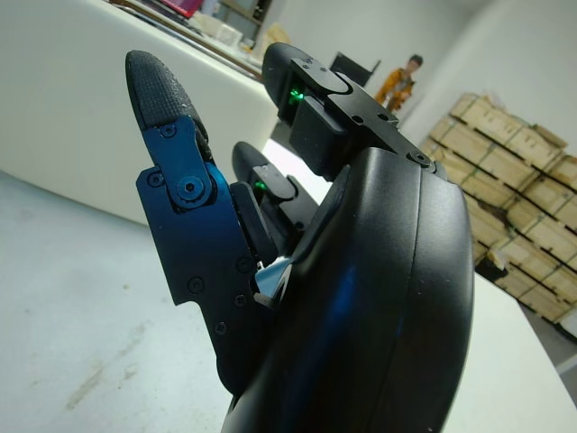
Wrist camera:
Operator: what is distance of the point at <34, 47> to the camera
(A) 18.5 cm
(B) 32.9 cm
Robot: (A)
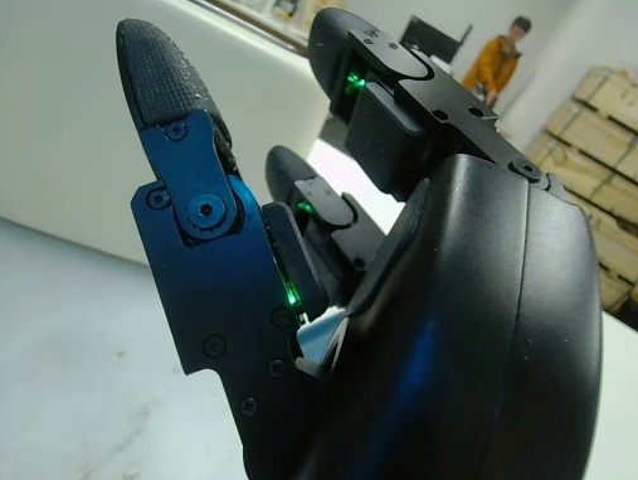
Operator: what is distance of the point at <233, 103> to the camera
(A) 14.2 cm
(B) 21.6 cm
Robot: (B)
